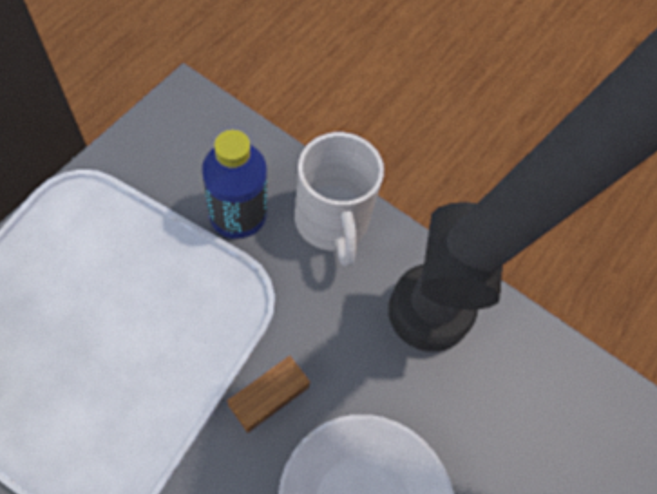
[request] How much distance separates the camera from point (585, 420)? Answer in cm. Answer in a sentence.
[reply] The camera is 61 cm from point (585, 420).
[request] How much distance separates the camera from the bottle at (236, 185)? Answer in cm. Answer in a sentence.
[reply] The camera is 58 cm from the bottle at (236, 185).
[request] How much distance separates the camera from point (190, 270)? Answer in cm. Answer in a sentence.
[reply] The camera is 64 cm from point (190, 270).
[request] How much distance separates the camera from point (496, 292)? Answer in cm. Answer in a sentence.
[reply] The camera is 50 cm from point (496, 292).
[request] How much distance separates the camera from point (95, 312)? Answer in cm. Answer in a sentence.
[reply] The camera is 61 cm from point (95, 312).
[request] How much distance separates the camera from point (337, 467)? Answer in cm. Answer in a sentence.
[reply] The camera is 57 cm from point (337, 467).
